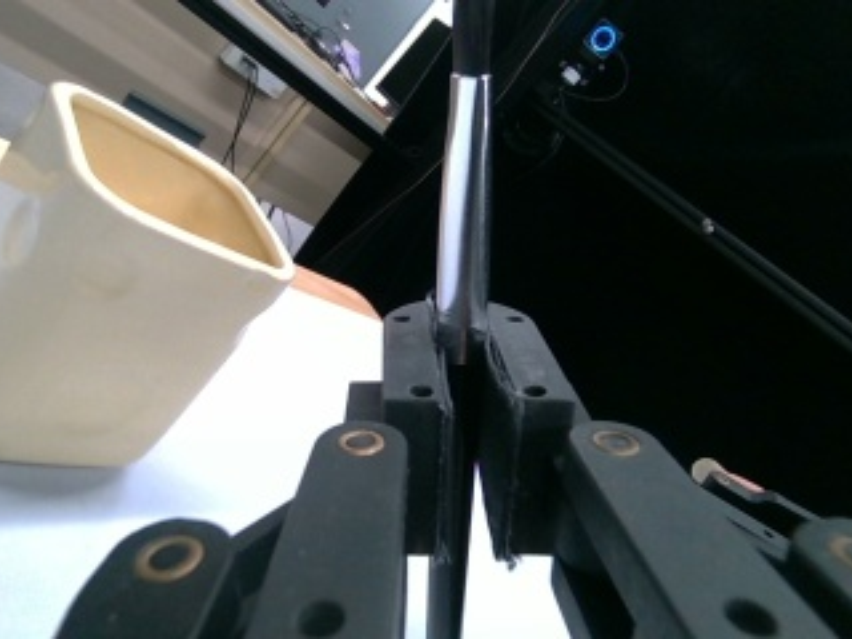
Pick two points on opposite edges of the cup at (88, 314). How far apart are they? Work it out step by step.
Physical size ≈ 13.1 cm
Edge pixels: (2, 459), (188, 149)
Size in pixels = √((188 - 2)² + (459 - 149)²) = 362 px
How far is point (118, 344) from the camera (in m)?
0.181
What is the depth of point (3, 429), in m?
0.183
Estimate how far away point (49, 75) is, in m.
1.233
